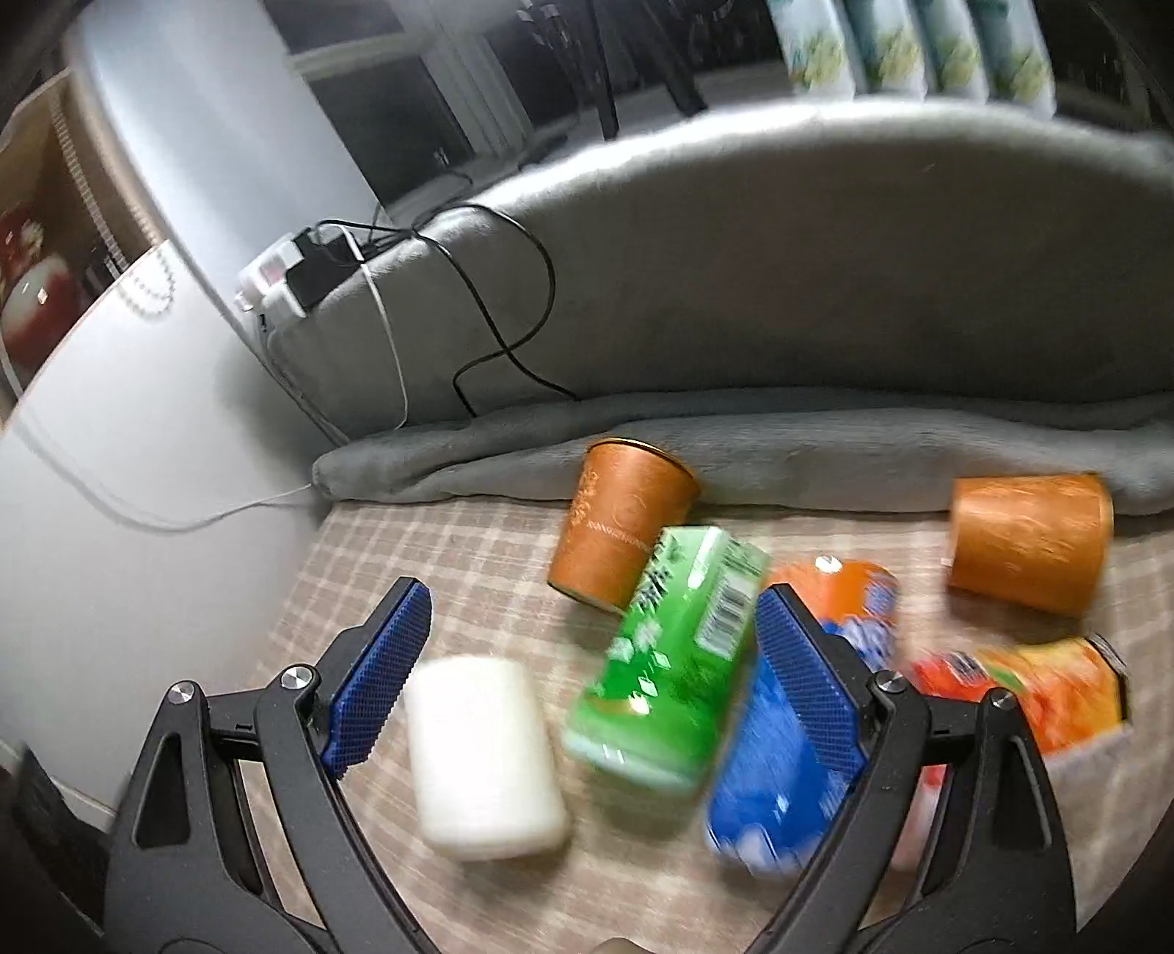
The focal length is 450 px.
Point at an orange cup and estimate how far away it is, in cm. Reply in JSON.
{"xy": [633, 492], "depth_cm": 23.2}
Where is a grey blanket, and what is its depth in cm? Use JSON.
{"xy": [813, 448], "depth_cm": 22.0}
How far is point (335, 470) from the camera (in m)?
0.42
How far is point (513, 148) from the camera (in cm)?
82.8
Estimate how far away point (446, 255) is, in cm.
24.9
